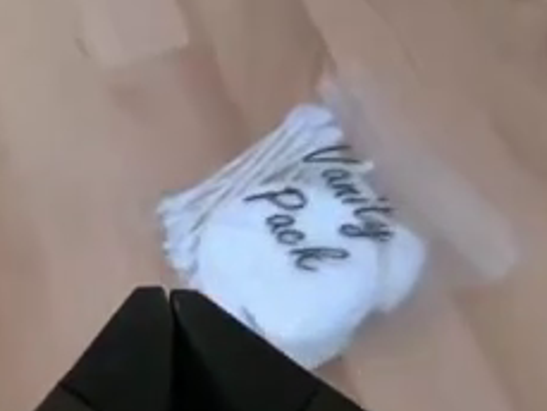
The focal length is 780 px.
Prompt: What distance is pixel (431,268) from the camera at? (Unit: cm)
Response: 30.6 cm

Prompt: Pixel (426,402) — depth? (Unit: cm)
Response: 28.8 cm

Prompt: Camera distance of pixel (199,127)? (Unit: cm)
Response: 31.9 cm

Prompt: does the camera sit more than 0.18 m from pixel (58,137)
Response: yes

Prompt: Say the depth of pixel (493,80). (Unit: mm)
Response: 339 mm

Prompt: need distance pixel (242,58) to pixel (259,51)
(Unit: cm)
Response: 0.8 cm

